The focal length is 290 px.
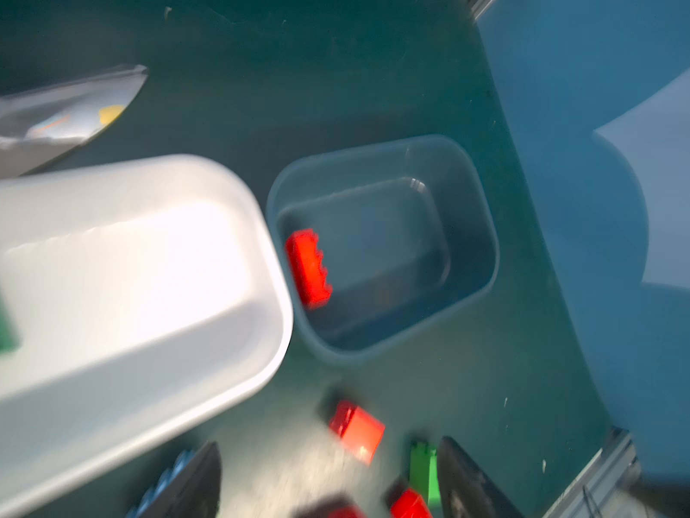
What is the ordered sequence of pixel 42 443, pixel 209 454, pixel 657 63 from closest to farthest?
pixel 209 454
pixel 42 443
pixel 657 63

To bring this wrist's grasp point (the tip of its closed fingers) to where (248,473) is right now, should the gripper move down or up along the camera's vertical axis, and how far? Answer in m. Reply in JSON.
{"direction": "down", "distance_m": 0.122}

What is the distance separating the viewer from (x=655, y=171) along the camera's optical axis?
1.291 feet

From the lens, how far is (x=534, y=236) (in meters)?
0.474

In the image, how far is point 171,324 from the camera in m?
0.234

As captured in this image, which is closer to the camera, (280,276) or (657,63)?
(280,276)

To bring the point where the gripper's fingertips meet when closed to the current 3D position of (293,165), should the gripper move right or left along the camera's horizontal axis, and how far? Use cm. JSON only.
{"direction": "left", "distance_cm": 3.6}

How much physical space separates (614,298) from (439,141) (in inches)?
14.43

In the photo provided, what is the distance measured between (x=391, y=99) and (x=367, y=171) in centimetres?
12.3

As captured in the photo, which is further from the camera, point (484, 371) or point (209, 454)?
point (484, 371)

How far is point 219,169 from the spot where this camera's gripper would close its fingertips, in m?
0.191

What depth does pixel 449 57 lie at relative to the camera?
17.56 inches

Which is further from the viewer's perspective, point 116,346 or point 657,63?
point 657,63

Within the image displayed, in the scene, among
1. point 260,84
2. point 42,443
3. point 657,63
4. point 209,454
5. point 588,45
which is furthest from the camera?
point 588,45

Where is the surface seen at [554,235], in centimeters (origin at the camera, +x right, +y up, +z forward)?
(33.0, 3.2, 48.5)

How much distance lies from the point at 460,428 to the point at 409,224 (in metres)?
0.241

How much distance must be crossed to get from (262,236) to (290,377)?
13.6 cm

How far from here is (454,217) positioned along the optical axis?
13.97 inches

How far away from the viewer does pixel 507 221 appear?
45.0cm

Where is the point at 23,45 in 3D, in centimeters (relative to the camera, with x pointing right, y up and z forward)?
(-25.2, 15.6, 22.6)

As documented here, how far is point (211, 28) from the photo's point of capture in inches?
11.64

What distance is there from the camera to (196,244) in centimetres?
25.2

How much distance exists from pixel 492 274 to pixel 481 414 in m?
0.178

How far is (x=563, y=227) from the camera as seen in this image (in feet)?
1.561

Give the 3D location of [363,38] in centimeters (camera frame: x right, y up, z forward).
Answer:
(2.1, 25.1, 38.0)

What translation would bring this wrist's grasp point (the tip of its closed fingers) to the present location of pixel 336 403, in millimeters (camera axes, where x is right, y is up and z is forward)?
(-3, -81, 199)

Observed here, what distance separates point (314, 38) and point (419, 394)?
1.313ft
